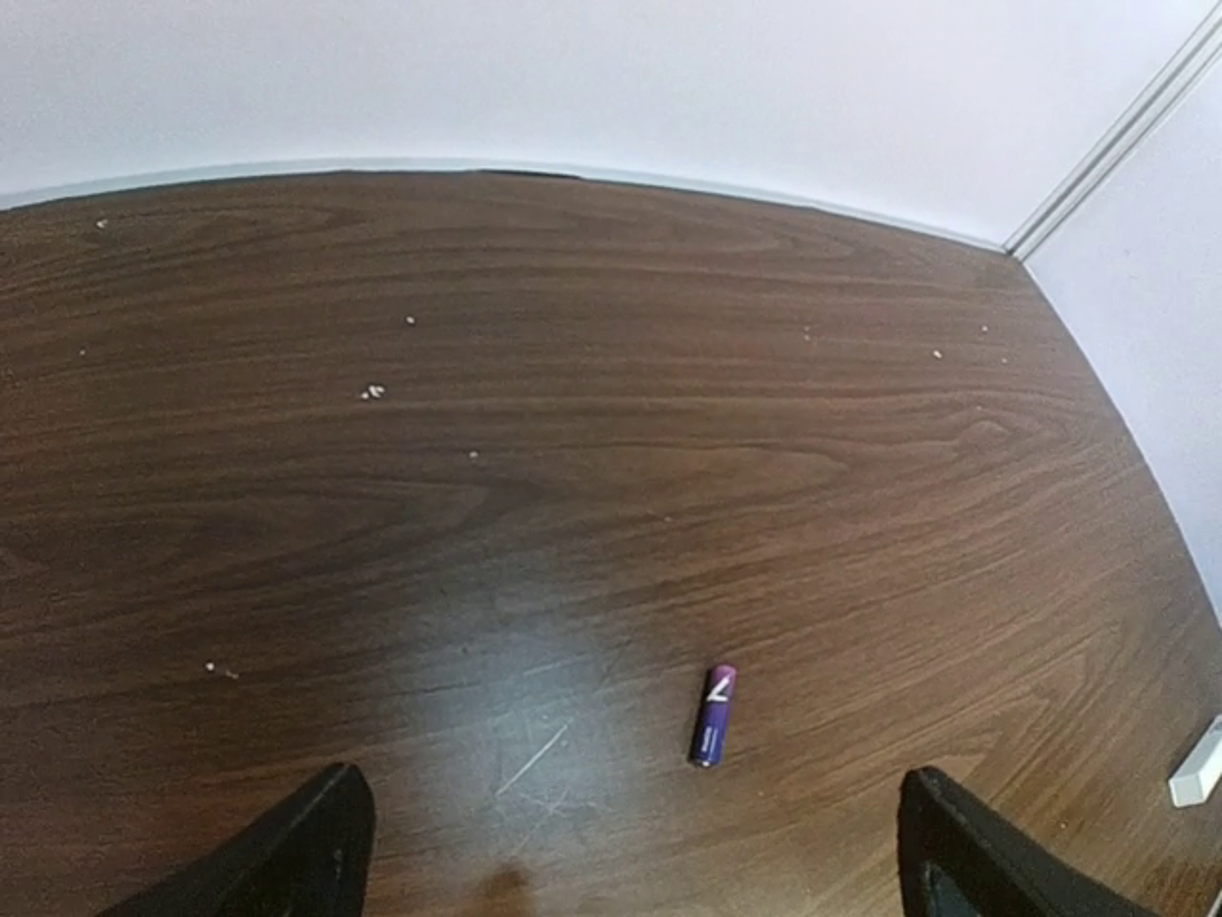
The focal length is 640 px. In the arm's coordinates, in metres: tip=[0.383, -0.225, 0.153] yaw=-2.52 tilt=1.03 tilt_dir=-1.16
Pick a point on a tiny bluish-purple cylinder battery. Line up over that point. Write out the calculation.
Tiny bluish-purple cylinder battery: pixel (718, 686)
Going straight down, the gripper lands at: (500, 827)
Offset right in the image: about 0.085 m
Offset up in the image: about 0.062 m
Image right, in the arm's axes = (cos(yaw), sin(yaw)) = (cos(-2.52), sin(-2.52)) = (-0.813, -0.582)
Image up, in the arm's axes = (-sin(yaw), cos(yaw)) = (0.582, -0.813)
Move = offset right * image right + offset up * image up = 0.085 * (-0.813, -0.582) + 0.062 * (0.582, -0.813) = (-0.033, -0.100) m
Target = tip + move = (0.383, -0.225) + (-0.033, -0.100) = (0.350, -0.325) m
Length of the move = sqrt((-0.033)^2 + (-0.100)^2) = 0.105 m
Lined up already (within 0.02 m)? 0.105 >= 0.02, so no
